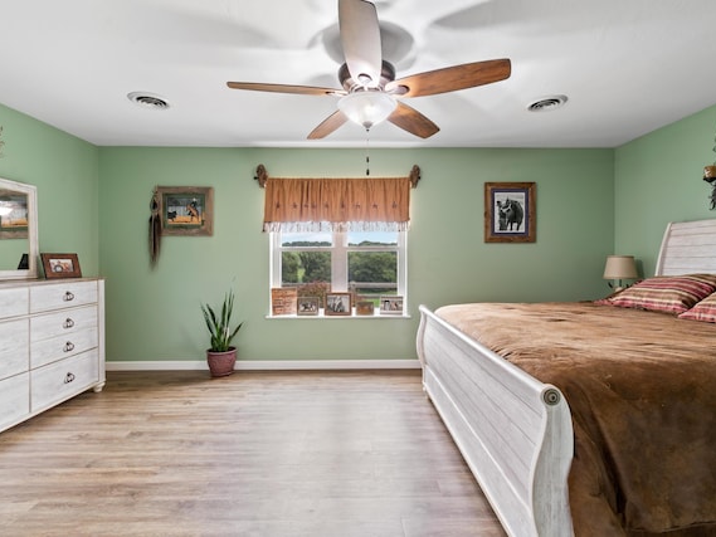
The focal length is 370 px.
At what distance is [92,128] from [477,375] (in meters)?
3.77

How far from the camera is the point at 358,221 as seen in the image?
12.6 feet

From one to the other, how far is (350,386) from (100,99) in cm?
298

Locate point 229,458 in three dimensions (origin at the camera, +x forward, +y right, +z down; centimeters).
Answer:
(216, -75, 110)

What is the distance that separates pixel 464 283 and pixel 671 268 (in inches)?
67.5

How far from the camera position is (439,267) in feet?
12.8

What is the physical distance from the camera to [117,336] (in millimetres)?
3849

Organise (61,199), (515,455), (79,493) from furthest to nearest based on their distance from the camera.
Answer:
(61,199) → (79,493) → (515,455)

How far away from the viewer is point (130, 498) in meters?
1.81

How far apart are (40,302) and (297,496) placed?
7.67 ft

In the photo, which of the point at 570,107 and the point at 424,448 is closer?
the point at 424,448

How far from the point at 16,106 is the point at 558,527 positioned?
13.7 ft

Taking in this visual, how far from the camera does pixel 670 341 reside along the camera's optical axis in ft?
5.22

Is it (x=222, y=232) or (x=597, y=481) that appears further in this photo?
(x=222, y=232)

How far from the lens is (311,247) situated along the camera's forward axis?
158 inches

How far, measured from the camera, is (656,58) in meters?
2.15

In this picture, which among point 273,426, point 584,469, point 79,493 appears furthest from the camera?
point 273,426

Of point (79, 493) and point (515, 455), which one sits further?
point (79, 493)

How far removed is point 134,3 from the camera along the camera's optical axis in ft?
5.59

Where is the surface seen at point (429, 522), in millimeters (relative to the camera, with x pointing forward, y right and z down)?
(1637, 317, 1124)

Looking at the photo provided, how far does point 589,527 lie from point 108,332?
4284 millimetres

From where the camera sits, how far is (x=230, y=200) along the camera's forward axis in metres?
3.86

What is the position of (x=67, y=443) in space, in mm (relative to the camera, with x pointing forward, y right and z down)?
(2351, -1836, 1106)
